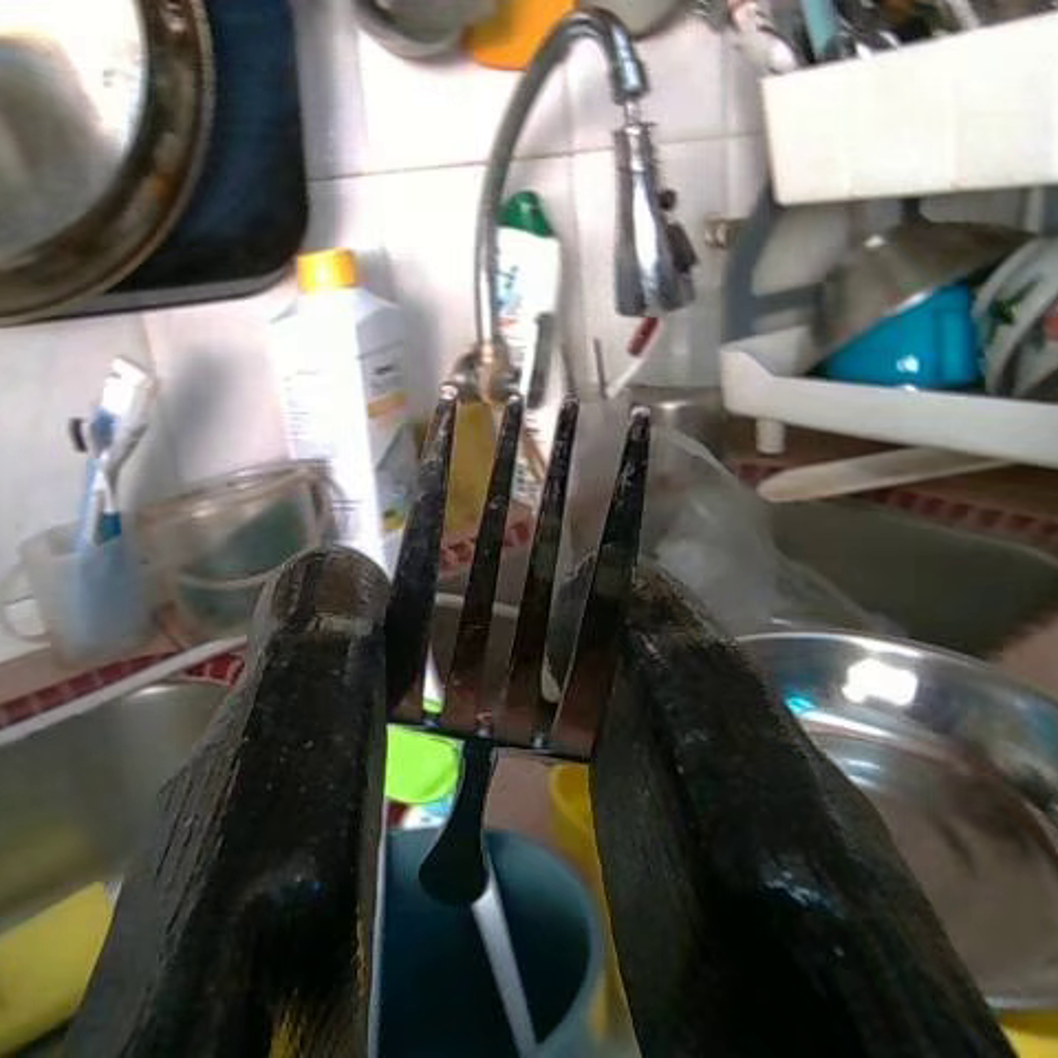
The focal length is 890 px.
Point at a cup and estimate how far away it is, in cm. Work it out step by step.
Position in the image: (87, 589)
Opposite edges: (54, 527), (88, 664)
Apparent size = sqrt((88 - 54)^2 + (664 - 527)^2) = 141 px
Real size ≈ 8.9 cm
Depth = focal length * real size / apparent size = 890 * 8.9 / 141 = 56.2 cm
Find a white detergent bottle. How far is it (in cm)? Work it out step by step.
Position in the image: (342, 340)
Opposite edges: (285, 416), (406, 407)
Apparent size = sqrt((406 - 285)^2 + (416 - 407)^2) = 121 px
Real size ≈ 8.2 cm
Depth = focal length * real size / apparent size = 890 * 8.2 / 121 = 60.3 cm
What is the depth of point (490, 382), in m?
0.686
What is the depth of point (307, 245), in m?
0.631
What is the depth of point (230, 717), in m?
0.072
